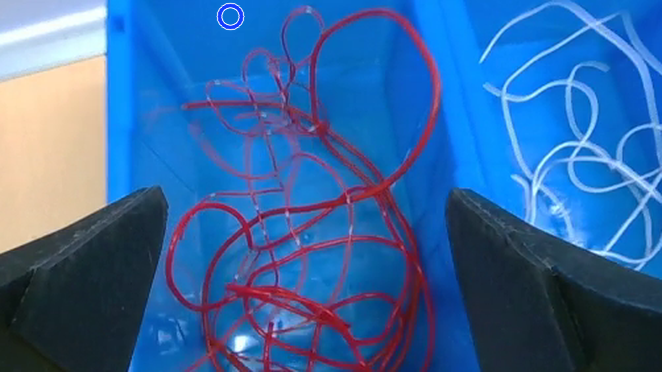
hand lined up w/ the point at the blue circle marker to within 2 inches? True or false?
False.
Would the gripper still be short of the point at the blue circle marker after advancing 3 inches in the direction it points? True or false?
True.
